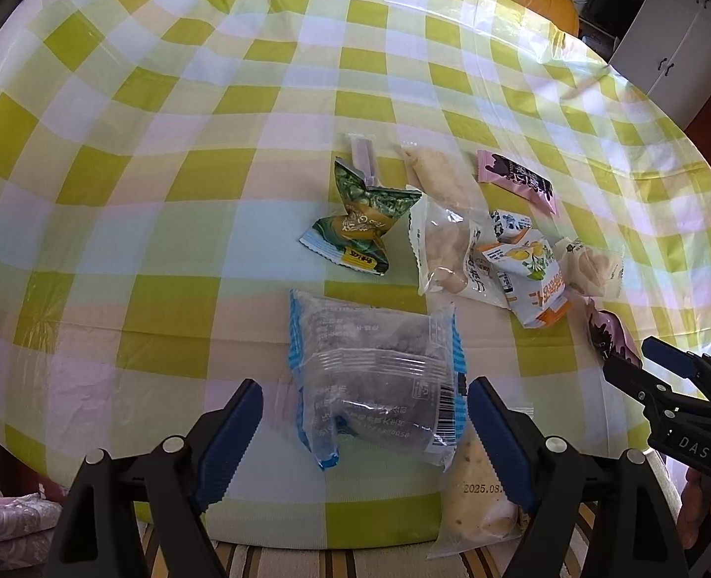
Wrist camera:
the spot at pixel (553, 238) distance from lens - 21.7cm.
the spot at pixel (443, 554) distance to camera - 9.5cm.
depth of the spot at pixel (401, 179) - 21.2cm.
Euclidean the spot at pixel (553, 238)–the spot at pixel (168, 191) - 30.2cm.
farther target (the spot at pixel (165, 91), the spot at pixel (496, 308)) - The spot at pixel (165, 91).
